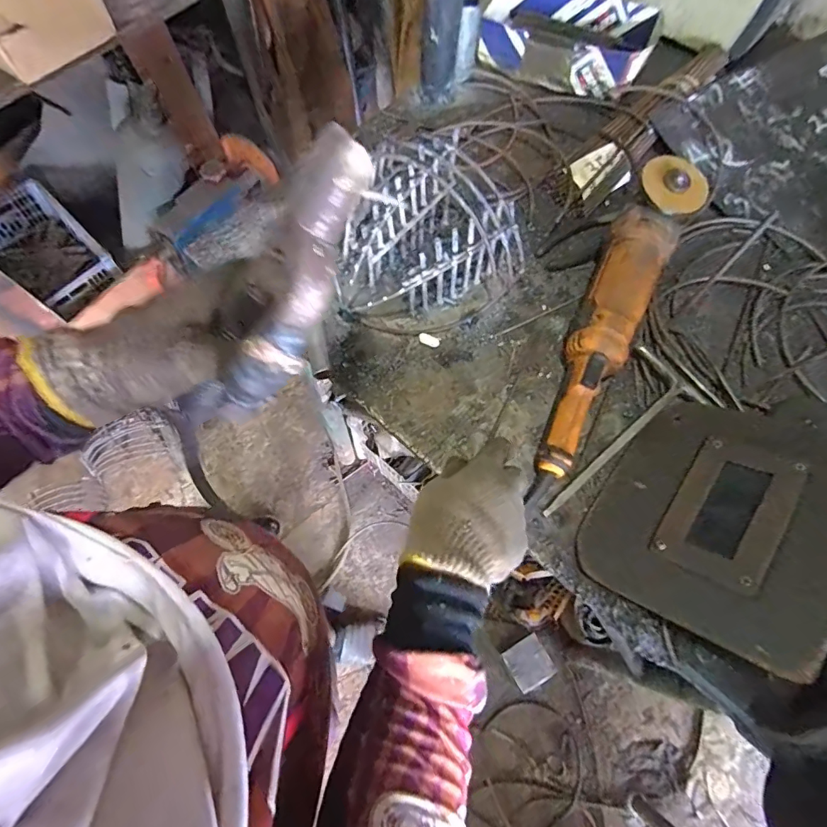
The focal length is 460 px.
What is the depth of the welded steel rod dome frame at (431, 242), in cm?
51.1
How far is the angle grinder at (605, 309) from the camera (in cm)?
49.2
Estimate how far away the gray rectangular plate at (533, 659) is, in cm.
109.4
